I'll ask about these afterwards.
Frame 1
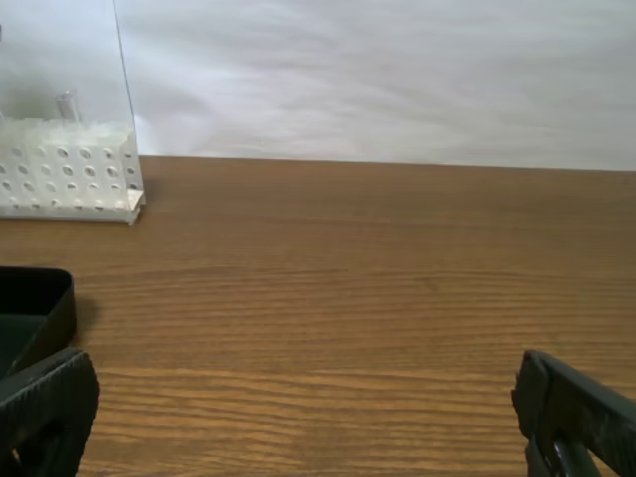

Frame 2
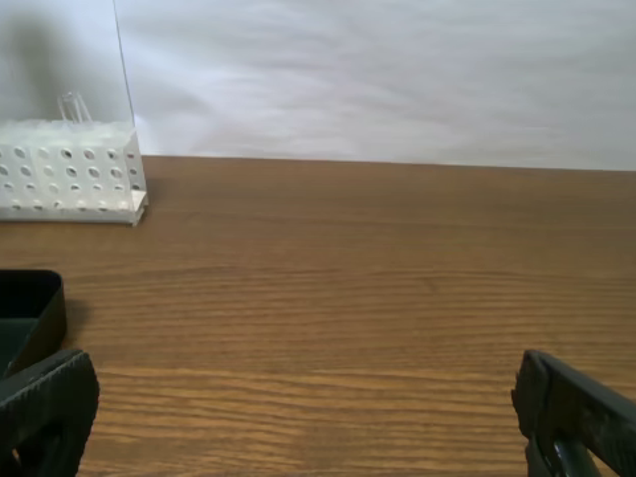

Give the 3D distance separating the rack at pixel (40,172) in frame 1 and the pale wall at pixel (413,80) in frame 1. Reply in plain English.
About 45.2cm apart.

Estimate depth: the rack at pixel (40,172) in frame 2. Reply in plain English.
The rack at pixel (40,172) in frame 2 sits about 42.4cm away.

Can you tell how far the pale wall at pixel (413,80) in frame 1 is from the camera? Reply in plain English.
It's roughly 57.2cm from the lens.

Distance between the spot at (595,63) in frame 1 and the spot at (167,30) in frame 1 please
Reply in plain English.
They're about 54.2cm apart.

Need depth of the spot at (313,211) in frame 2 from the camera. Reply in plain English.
Estimated at 50.3cm.

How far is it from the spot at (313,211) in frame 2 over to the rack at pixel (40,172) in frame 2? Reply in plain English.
The distance is about 28.6cm.

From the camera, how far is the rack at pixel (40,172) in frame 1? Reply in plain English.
Its depth is about 42.4cm.

